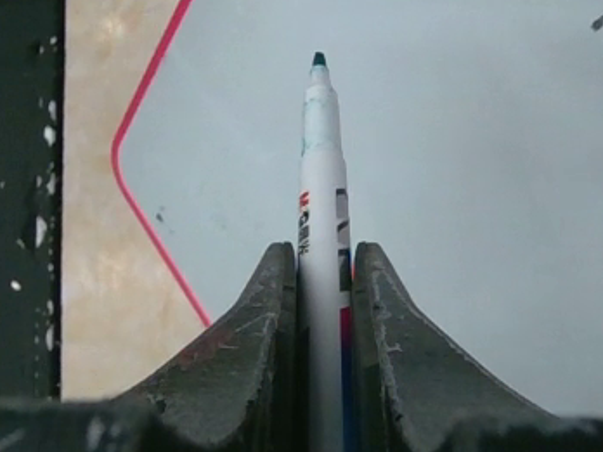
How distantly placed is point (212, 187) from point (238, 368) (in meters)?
0.300

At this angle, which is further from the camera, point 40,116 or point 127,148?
point 40,116

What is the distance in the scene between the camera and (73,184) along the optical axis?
18.86 inches

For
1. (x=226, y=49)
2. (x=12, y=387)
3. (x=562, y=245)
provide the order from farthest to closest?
(x=12, y=387), (x=226, y=49), (x=562, y=245)

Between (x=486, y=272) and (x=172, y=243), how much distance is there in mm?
212

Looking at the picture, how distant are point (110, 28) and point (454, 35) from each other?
0.304 meters

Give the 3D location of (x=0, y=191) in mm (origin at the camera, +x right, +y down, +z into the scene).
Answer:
(-188, -23, 484)

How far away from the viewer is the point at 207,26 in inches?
13.21

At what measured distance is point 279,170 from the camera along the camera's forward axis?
33.8cm

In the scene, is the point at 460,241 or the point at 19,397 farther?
the point at 19,397

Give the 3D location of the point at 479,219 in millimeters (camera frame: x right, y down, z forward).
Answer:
(63, -3, 265)

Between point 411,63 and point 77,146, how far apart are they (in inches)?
11.13

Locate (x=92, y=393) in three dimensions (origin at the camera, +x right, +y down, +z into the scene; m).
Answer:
(-0.123, 0.098, 0.463)

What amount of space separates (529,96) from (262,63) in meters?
0.125

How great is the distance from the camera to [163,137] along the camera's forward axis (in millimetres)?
395

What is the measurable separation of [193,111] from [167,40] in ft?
0.121

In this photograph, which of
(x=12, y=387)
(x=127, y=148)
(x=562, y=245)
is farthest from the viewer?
(x=12, y=387)

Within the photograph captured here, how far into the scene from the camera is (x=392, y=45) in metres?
0.269

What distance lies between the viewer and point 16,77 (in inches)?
19.35

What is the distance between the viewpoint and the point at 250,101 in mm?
333

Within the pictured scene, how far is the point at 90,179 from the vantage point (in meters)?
0.478

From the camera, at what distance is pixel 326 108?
16.5cm

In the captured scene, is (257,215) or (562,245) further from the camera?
(257,215)
